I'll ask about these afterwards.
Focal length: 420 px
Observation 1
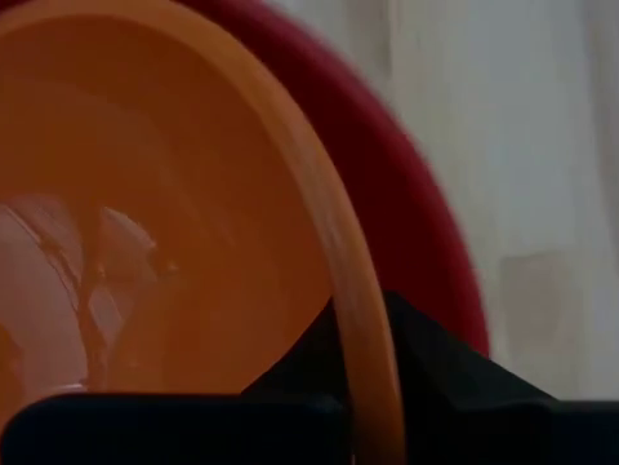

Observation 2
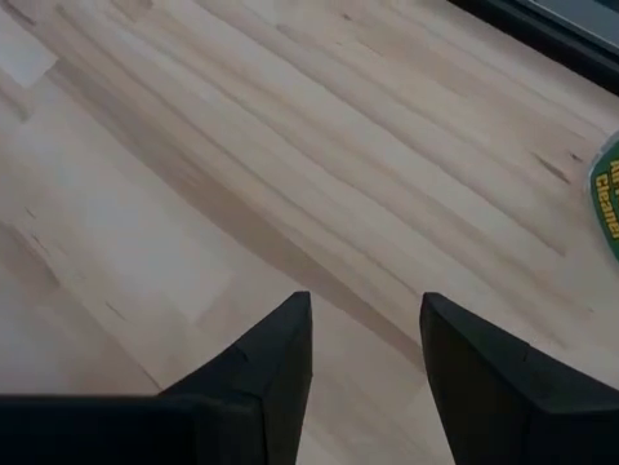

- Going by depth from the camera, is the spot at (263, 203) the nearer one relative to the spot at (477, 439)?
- Nope
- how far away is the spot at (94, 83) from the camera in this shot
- 38.3 centimetres
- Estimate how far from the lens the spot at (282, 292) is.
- 30.7 centimetres
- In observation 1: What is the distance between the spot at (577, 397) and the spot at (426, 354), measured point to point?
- 20.9 centimetres
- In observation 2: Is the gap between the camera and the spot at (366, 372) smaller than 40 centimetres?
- Yep
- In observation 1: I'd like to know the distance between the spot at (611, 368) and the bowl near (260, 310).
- 20.6 centimetres
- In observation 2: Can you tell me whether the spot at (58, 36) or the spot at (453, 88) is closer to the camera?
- The spot at (453, 88)
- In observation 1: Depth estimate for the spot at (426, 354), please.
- 7.2 centimetres
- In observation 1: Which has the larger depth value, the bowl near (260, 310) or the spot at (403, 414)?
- The bowl near (260, 310)
